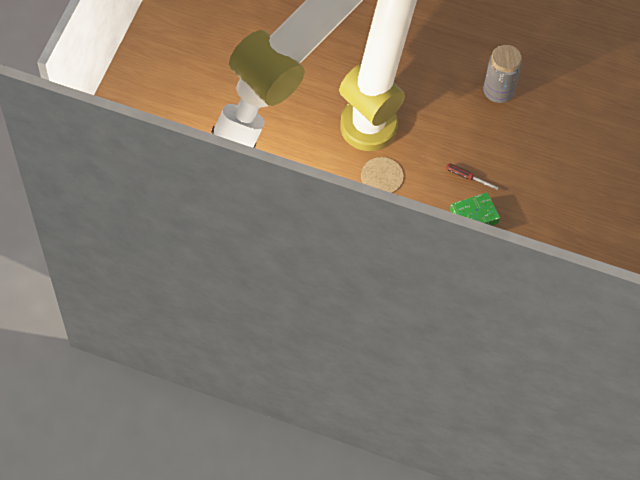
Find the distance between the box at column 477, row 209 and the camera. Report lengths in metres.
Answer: 3.57
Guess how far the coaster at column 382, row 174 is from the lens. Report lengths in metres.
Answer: 3.63
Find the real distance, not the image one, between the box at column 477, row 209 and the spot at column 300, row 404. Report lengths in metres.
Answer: 0.81
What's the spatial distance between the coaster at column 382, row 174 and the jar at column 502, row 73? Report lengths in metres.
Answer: 0.36
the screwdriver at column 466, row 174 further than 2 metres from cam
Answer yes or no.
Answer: Yes
